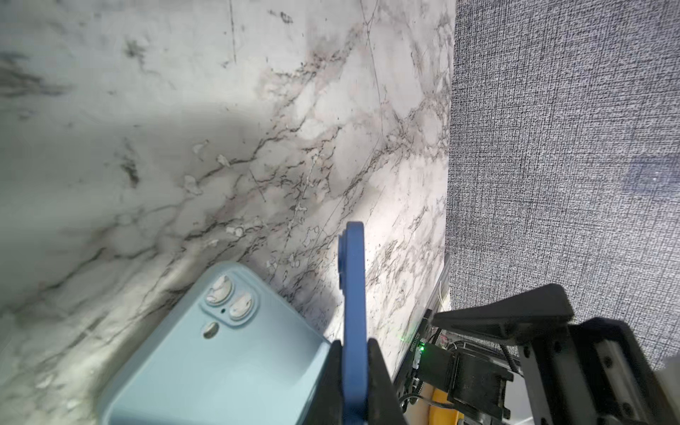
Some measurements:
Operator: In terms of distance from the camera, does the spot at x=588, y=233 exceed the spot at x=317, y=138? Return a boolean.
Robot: true
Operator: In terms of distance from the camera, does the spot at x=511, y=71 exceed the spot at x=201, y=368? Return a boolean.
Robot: true
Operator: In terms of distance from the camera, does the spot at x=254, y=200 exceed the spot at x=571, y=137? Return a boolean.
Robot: false
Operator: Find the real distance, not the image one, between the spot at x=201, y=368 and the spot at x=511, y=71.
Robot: approximately 64.1 centimeters
